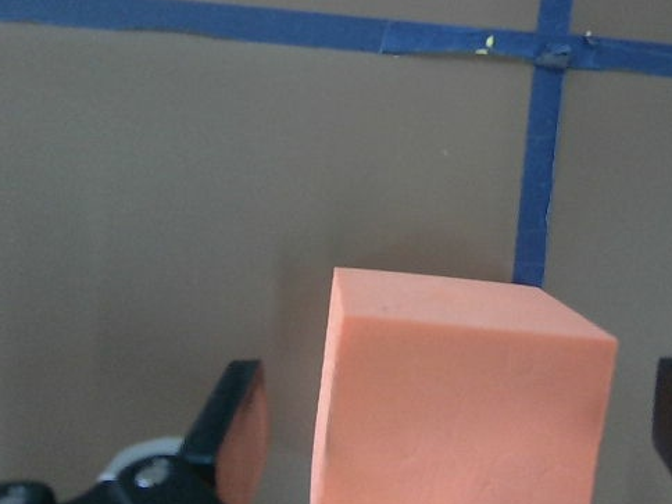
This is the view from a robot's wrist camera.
1. Determine the left-right offset of the block @ (457, 424) from the fingertips.
left: 1mm
2. For this image, determine the depth of the block @ (457, 424).
about 138mm
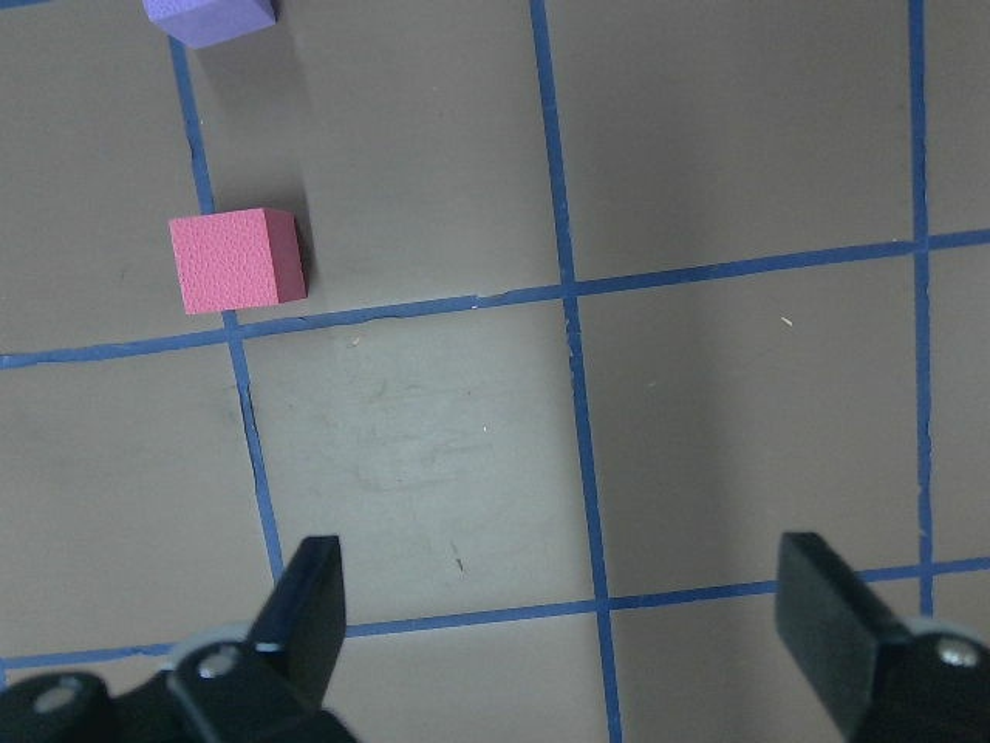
3. Determine the left-right offset of the pinkish-red block @ (238, 260) from the fingertips.
left: 183mm
4. For this image, determine the depth of the pinkish-red block @ (238, 260).
about 443mm
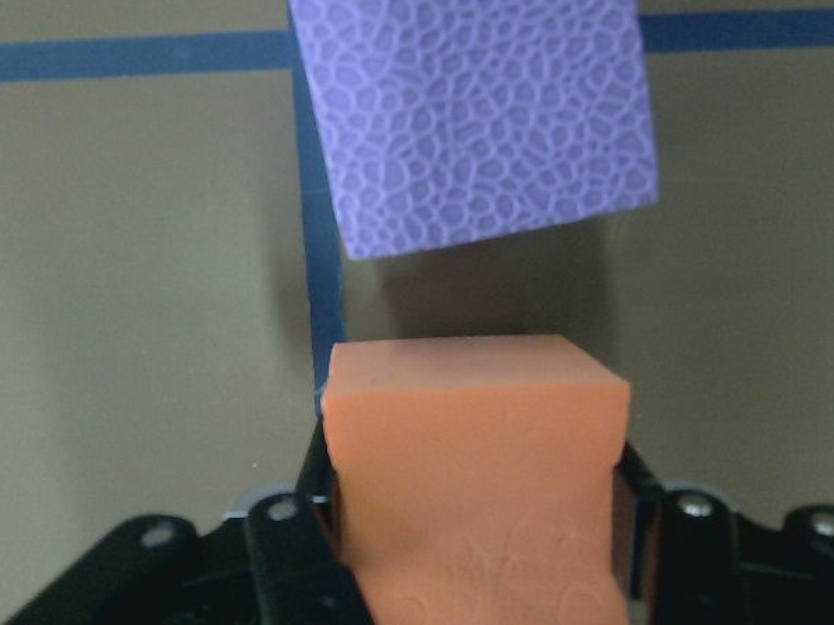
5. For this image, determine the depth of the purple block @ (472, 95).
about 114mm
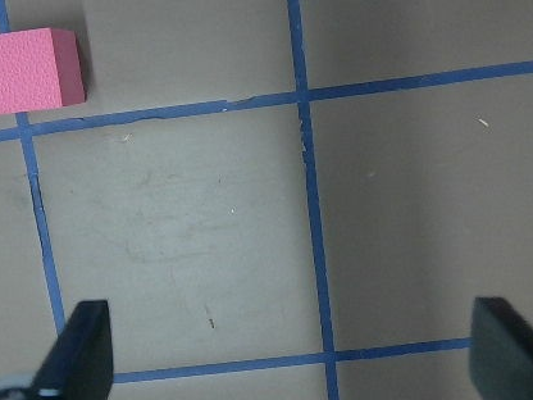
6. For this image, determine the depth of the pinkish-red block @ (27, 71).
about 444mm
